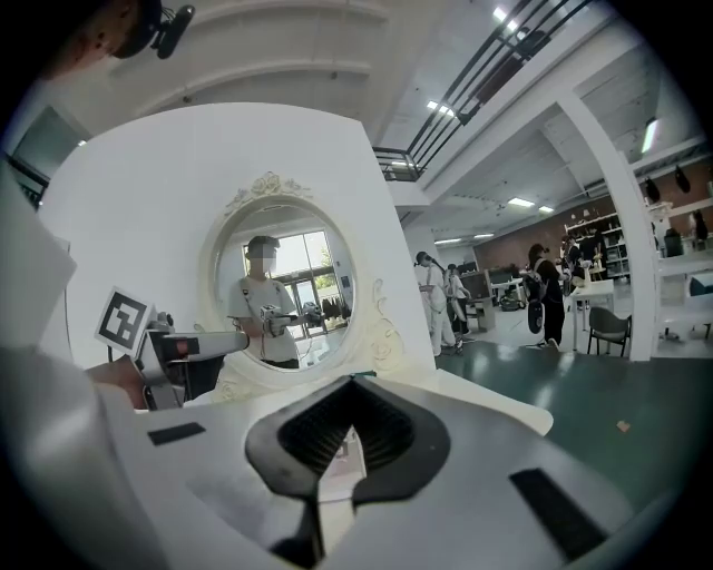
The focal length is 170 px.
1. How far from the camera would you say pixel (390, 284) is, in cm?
55.9 centimetres
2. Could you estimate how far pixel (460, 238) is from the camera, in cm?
406.4 centimetres
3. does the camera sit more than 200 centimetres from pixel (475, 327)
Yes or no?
yes
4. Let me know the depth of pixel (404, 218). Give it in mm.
3176 millimetres
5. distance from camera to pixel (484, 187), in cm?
233.3 centimetres
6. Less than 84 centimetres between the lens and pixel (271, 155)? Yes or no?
yes
